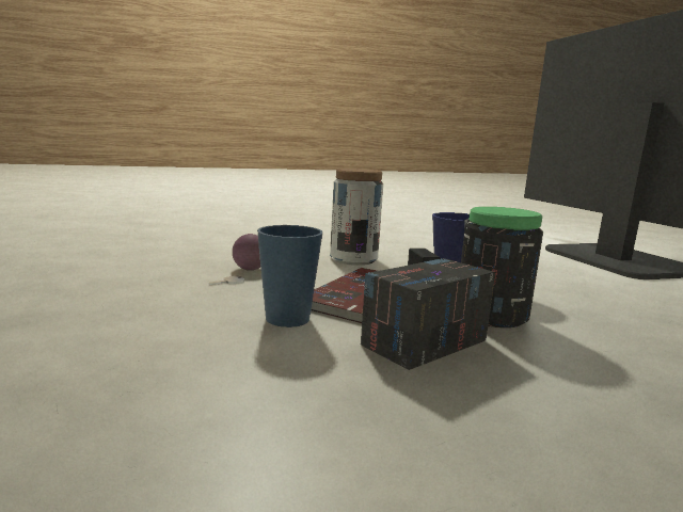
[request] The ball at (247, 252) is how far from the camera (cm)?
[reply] around 70.8 centimeters
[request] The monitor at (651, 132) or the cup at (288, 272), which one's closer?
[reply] the cup
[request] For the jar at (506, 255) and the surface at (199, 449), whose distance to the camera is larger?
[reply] the jar at (506, 255)
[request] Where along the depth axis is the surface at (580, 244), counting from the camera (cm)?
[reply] around 102.6 centimeters
